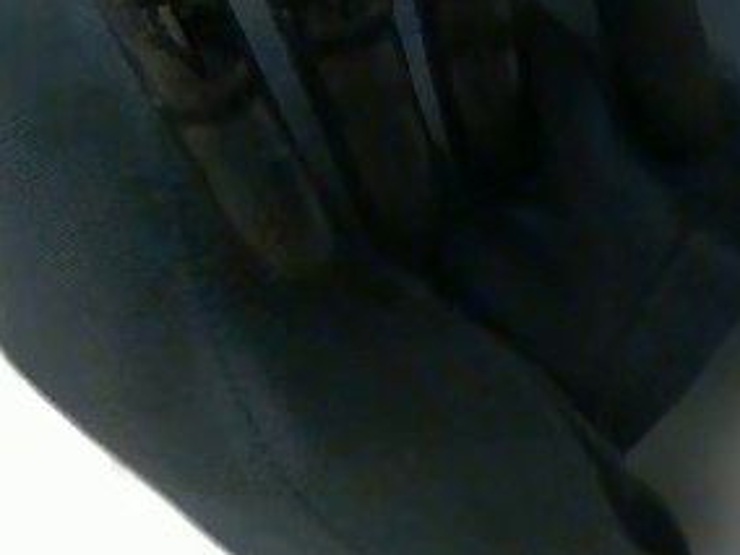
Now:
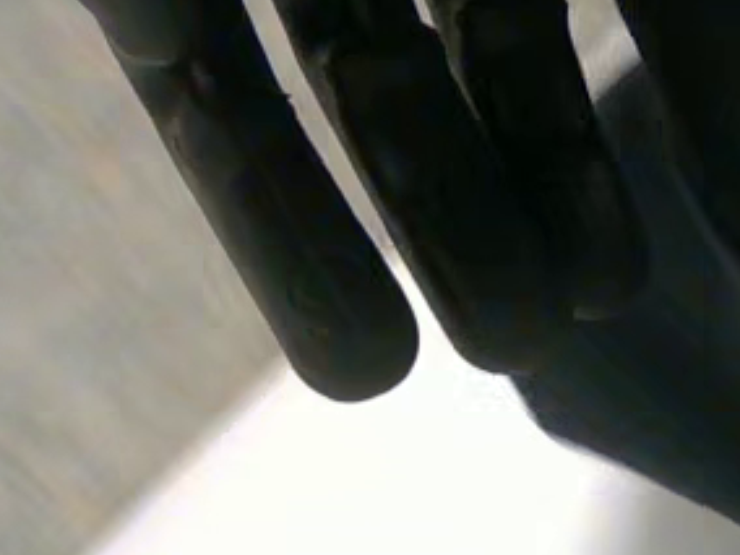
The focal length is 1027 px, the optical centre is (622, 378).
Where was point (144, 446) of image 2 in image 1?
out of view
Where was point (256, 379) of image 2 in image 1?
out of view
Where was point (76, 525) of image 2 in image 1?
out of view
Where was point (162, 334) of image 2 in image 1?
out of view
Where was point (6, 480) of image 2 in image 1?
out of view
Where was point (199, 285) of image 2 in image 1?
out of view
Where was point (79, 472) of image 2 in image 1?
out of view
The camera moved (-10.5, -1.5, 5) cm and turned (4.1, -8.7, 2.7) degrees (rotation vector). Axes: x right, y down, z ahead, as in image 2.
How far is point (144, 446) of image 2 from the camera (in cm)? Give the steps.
In image 1: out of view, so can't triangulate
Depth ≈ 63.8 cm
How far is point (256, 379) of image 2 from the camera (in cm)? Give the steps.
In image 1: out of view, so can't triangulate
Depth ≈ 65.5 cm
